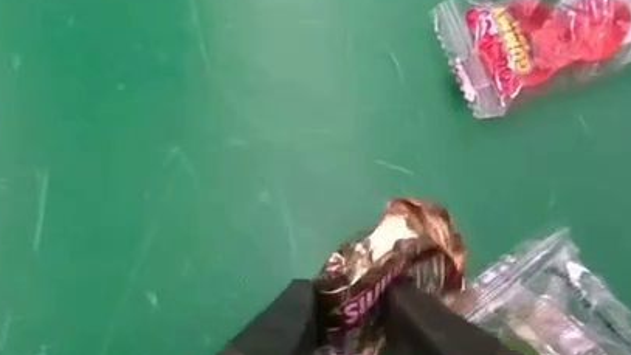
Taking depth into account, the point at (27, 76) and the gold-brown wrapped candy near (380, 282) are 111 millimeters apart.
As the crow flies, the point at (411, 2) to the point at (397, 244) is 86 millimeters.
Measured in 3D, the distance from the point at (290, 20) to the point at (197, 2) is 28 millimeters.
